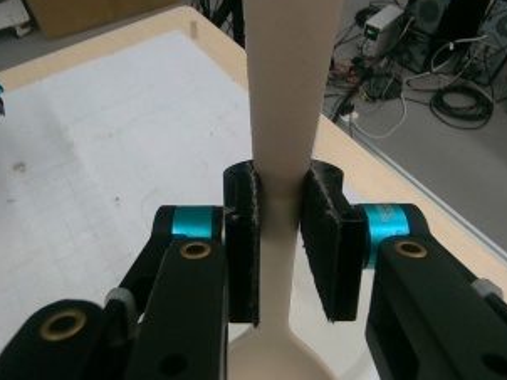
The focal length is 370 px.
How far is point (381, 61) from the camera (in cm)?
159.8
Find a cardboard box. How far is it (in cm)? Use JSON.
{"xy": [78, 4], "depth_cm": 181.3}
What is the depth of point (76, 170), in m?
0.484
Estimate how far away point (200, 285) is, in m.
0.061
